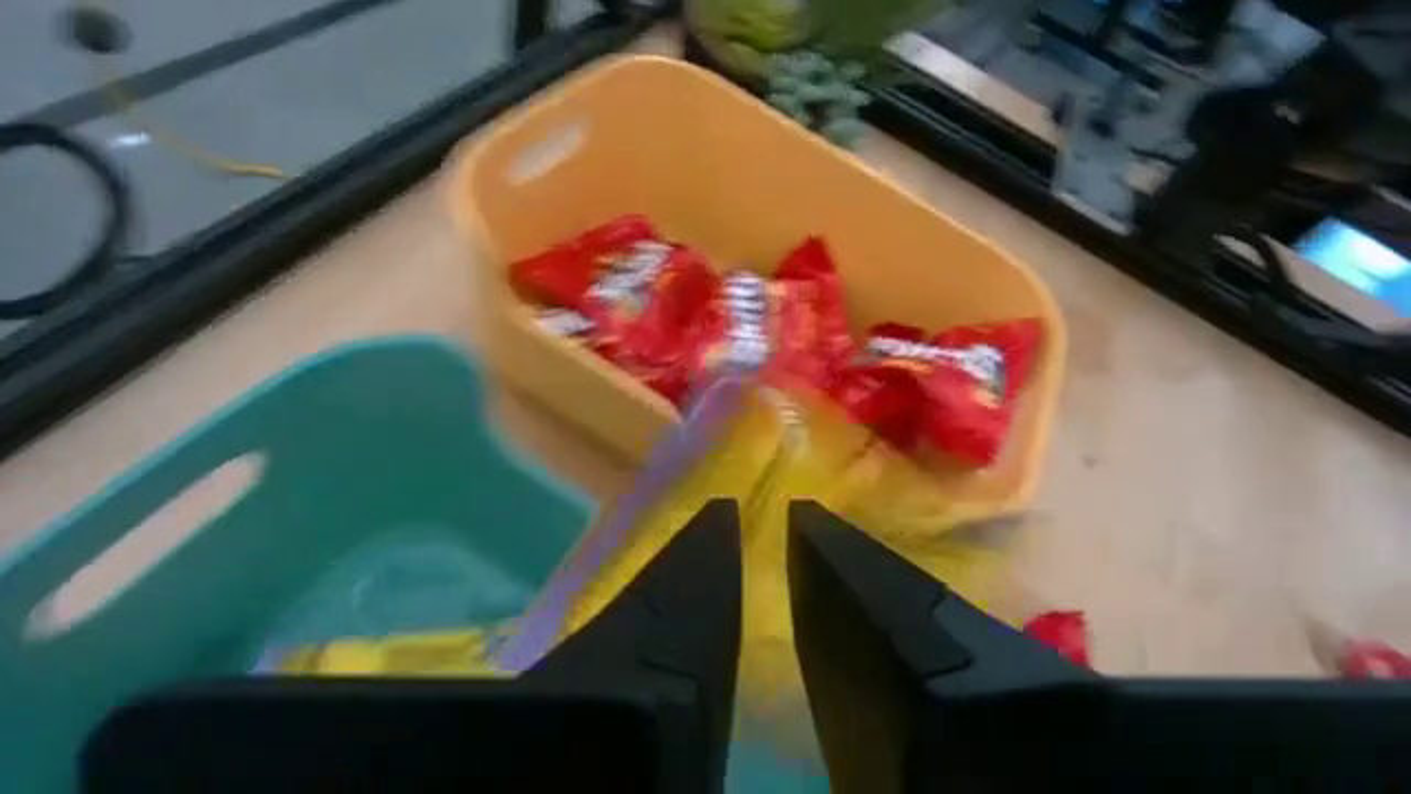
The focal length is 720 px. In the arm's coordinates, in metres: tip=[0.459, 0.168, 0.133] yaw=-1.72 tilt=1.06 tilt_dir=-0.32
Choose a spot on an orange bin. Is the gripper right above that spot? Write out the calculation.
Orange bin: pixel (644, 140)
Spot straight below the gripper: (610, 745)
Gap right in the picture ≈ -0.017 m (measured in the arm's xy plane; from this camera angle, the point appears right of the landing spot)
Gap up in the picture ≈ 0.230 m
Picture right, in the arm's axes = (cos(yaw), sin(yaw)) = (cos(-1.72), sin(-1.72)) = (-0.149, -0.989)
Picture up, in the arm's axes = (-sin(yaw), cos(yaw)) = (0.989, -0.149)
Move = gap right × picture right + gap up × picture up = -0.017 × (-0.149, -0.989) + 0.230 × (0.989, -0.149) = (0.230, -0.017) m
Target = tip + move = (0.459, 0.168) + (0.230, -0.017) = (0.689, 0.151) m
Length of the move = √(0.230² + (-0.017)²) = 0.231 m
Lined up (within 0.02 m)? 0.231 ≥ 0.02, so no
